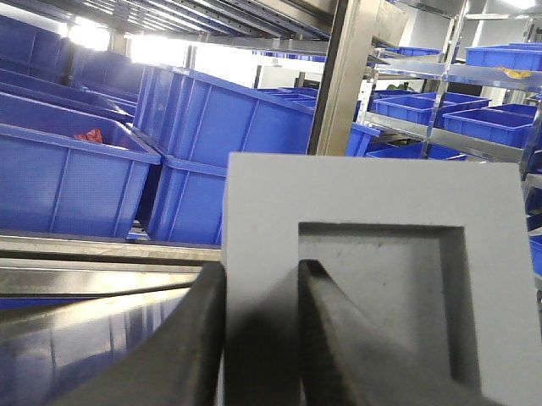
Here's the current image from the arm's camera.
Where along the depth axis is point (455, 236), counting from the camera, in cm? 12.5
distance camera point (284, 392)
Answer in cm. 10.7
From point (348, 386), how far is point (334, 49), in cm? 76.6
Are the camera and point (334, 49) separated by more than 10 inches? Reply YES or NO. YES
